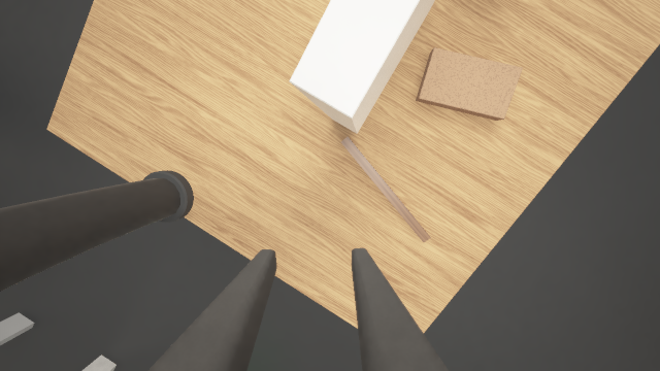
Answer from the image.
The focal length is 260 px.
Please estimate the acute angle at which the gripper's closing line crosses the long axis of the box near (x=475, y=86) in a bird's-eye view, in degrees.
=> 16°.
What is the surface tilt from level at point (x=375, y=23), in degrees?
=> 0°.
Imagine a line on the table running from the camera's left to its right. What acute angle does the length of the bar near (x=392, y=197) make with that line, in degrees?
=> 50°.
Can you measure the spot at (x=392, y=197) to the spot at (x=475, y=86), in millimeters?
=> 193 millimetres.
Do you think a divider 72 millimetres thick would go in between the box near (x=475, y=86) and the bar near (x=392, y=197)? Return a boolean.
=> True
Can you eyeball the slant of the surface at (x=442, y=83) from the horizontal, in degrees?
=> 0°.
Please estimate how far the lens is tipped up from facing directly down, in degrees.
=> 11°.
